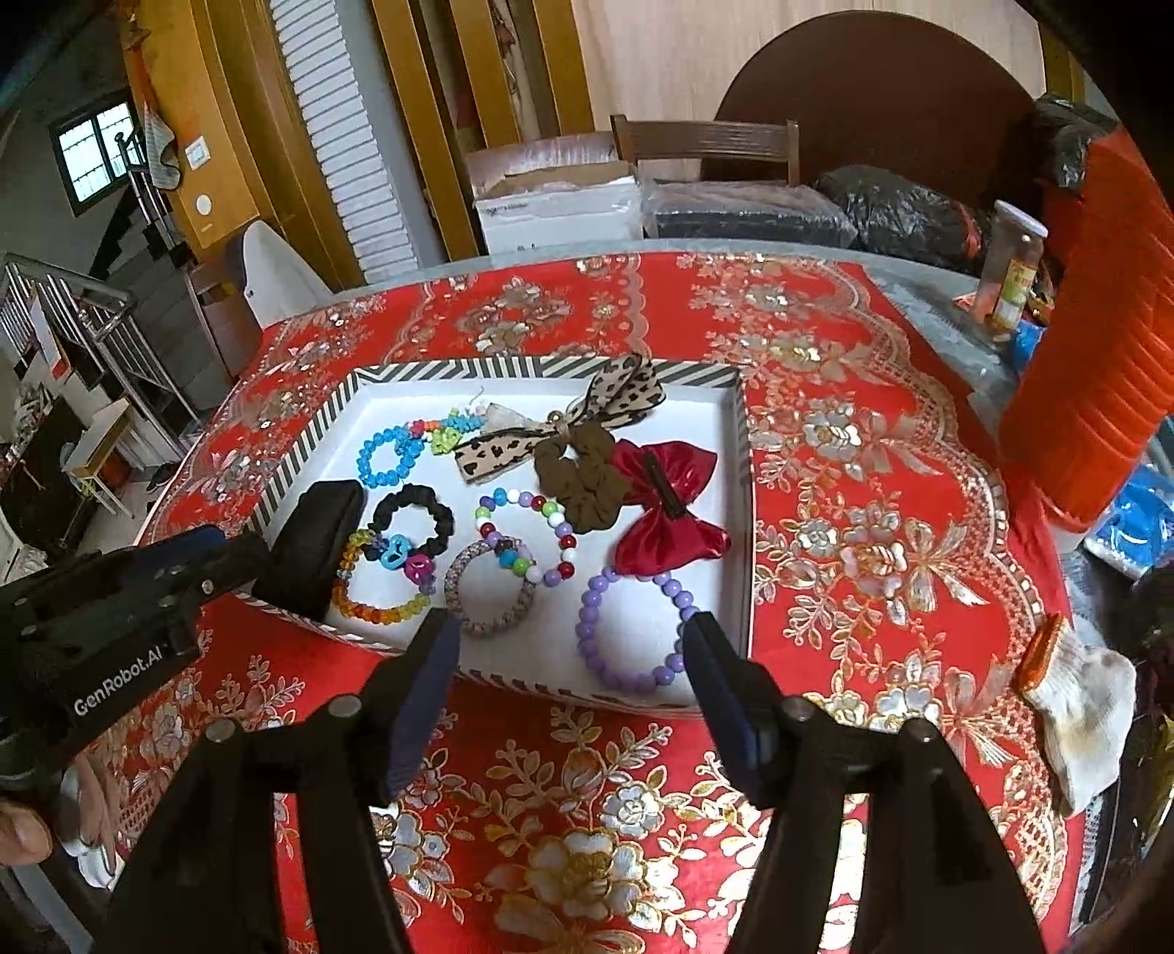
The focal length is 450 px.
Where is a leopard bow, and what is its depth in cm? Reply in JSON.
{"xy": [625, 389], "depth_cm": 28.2}
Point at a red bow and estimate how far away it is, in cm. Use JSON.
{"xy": [670, 475], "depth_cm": 25.9}
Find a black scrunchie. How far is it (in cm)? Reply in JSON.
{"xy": [413, 494], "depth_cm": 28.7}
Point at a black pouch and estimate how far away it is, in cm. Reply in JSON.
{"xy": [307, 551], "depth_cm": 25.5}
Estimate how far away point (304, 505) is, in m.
0.278
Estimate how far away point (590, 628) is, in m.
0.224
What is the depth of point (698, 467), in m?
0.262
